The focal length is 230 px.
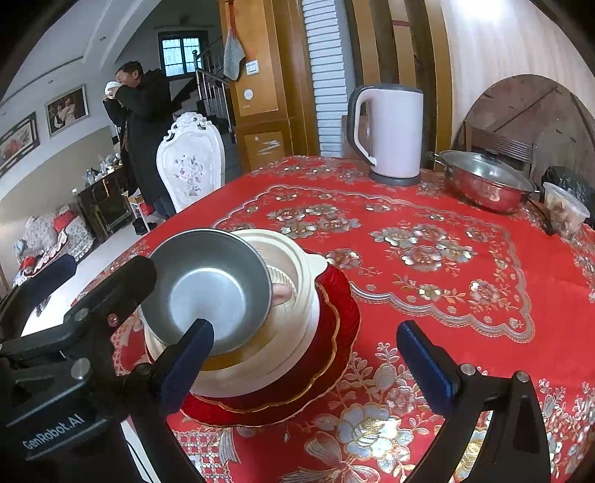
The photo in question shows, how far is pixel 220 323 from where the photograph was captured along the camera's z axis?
17.5 centimetres

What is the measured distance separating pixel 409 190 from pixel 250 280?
0.446 m

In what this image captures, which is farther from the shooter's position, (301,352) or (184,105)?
(184,105)

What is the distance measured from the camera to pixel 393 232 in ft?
1.137

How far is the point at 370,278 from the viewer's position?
0.901 ft

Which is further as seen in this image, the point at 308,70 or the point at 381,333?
the point at 308,70

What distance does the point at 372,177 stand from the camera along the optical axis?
21.23 inches

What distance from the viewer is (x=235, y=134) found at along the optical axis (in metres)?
1.256

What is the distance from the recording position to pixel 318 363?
0.543ft

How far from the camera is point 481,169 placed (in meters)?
0.441

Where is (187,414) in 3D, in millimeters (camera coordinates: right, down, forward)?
(-83, 113, 119)

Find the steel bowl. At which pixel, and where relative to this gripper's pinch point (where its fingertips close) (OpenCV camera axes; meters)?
(212,286), offset (-0.080, -0.010, 0.059)

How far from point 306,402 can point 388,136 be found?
0.524 meters

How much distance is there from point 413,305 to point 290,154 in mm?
1136

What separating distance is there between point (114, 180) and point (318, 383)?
351.5cm

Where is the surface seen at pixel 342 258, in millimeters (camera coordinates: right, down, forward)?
(53, 4, 310)

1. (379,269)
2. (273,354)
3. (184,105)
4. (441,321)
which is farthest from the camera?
(184,105)

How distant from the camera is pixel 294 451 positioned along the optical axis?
5.14 inches
